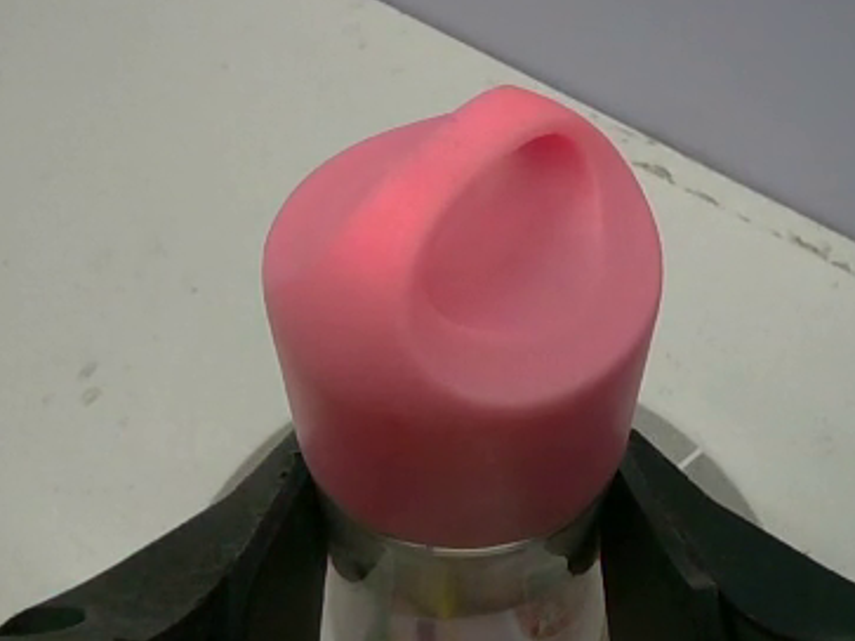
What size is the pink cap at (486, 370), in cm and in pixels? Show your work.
Actual size ≈ 5.1 cm
Edges: (425, 120), (527, 539)
Size in pixels = √((527 − 425)² + (539 − 120)²) = 431 px
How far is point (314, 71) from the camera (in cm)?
44.0
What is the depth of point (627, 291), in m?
0.101
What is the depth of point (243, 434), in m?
0.333
